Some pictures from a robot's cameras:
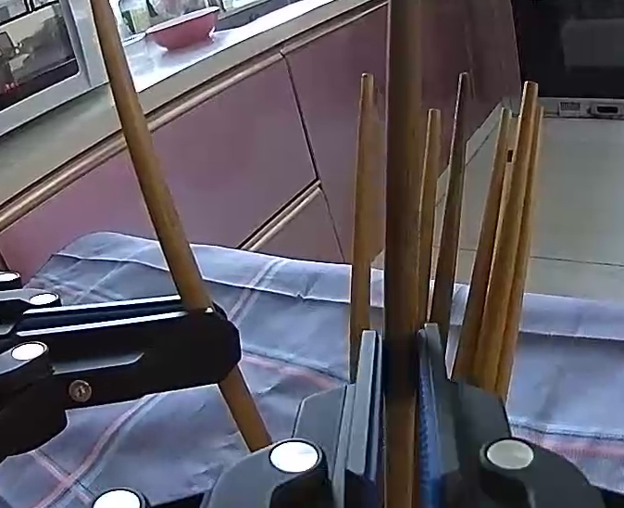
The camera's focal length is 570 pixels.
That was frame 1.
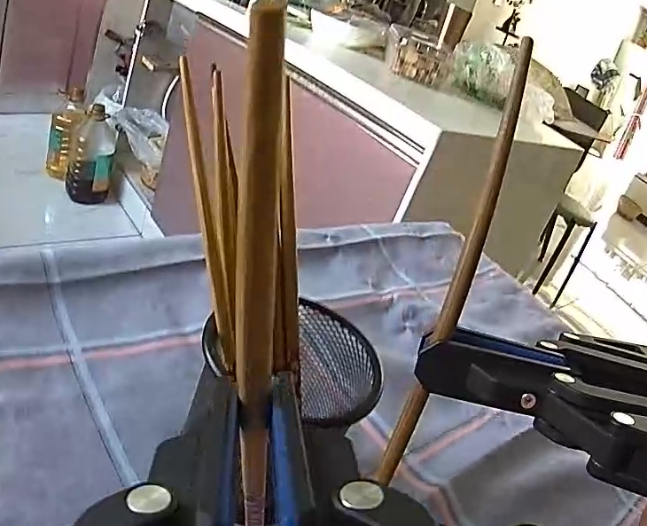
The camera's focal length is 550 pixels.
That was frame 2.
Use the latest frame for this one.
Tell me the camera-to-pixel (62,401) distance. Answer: 28.7 cm.
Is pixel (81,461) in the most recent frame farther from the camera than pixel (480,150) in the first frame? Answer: No.
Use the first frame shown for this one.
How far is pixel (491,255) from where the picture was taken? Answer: 17.2 cm.
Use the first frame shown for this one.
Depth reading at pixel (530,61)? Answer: 219.9 cm.
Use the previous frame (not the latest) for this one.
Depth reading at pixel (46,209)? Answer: 77.1 cm.
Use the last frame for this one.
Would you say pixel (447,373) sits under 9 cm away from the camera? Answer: No.
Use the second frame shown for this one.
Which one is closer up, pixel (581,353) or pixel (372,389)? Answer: Pixel (581,353).
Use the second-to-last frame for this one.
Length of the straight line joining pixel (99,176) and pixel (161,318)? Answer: 79.6 cm.
